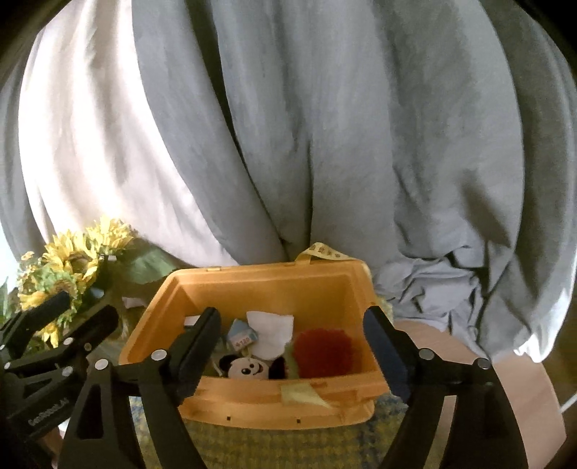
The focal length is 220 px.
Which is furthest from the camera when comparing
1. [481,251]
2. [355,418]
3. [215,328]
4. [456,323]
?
[456,323]

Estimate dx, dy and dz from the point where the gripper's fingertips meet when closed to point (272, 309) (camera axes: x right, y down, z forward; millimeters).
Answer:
(-30, 59, 207)

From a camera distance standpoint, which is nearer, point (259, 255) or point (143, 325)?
point (143, 325)

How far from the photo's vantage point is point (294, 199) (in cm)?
30.0

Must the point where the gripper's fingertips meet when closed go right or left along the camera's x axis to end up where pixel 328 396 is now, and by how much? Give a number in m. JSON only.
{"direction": "right", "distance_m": 0.029}

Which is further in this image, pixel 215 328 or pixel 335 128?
pixel 335 128

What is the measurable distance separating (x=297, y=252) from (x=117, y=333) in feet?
1.132

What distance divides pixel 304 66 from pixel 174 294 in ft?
1.158

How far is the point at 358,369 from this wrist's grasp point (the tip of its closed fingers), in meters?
0.152

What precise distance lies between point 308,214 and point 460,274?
29.8cm

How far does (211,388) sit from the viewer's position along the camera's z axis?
0.508 ft

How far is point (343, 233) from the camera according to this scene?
0.980ft

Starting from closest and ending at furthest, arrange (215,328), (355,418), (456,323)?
(215,328) → (355,418) → (456,323)

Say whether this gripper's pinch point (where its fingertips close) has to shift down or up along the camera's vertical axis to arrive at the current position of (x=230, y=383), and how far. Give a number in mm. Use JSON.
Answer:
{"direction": "down", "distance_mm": 79}

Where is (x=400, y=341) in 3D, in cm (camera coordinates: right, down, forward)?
(4.4, 3.8, 7.7)

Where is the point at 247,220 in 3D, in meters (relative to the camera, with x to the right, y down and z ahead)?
(-0.061, -0.038, 0.304)

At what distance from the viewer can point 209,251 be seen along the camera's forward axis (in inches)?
16.26

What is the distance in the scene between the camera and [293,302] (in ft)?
1.079

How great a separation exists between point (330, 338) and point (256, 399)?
118 millimetres

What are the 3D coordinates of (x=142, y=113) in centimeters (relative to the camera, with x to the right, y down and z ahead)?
(-26.1, -23.7, 27.2)

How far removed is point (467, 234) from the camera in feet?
0.915

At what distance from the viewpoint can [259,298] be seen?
12.84 inches

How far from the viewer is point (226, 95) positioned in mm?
217

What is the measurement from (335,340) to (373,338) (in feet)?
0.527

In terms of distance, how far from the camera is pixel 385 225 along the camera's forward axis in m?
0.297

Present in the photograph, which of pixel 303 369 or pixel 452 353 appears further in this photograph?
pixel 452 353

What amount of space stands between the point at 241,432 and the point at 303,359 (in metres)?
0.143
